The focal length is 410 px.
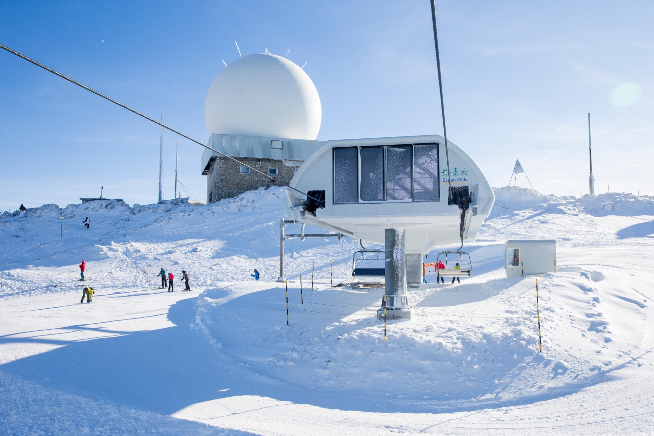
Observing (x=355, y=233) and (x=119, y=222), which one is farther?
(x=119, y=222)

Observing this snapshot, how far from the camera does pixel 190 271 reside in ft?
85.6

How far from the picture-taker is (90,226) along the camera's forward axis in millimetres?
36656

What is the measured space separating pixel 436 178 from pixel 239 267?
18330mm

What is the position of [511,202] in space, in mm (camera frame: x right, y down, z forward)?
(18214, -1568, 40906)

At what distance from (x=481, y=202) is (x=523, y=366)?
4.45 meters

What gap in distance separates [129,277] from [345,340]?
19.2 m

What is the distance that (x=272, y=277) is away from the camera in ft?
82.5

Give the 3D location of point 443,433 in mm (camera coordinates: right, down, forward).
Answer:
(1636, 3022, 5809)

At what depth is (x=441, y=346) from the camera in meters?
9.18

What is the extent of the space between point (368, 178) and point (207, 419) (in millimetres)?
7490

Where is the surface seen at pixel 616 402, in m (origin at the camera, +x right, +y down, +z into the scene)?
(4.64, 2.96, 6.64)

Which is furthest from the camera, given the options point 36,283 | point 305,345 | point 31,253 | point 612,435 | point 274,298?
point 31,253

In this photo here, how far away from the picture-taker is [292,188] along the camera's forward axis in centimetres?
1184

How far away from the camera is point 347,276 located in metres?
24.3

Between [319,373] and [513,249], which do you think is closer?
[319,373]

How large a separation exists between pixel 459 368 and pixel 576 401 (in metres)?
2.15

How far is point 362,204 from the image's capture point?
11.6 metres

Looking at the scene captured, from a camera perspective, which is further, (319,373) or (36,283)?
(36,283)

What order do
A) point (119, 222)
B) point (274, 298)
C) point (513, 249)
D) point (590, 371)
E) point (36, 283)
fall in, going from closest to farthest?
point (590, 371), point (274, 298), point (513, 249), point (36, 283), point (119, 222)

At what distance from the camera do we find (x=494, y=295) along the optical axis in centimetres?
1438

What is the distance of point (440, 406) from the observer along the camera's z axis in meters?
7.10

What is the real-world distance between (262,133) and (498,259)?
1023 inches
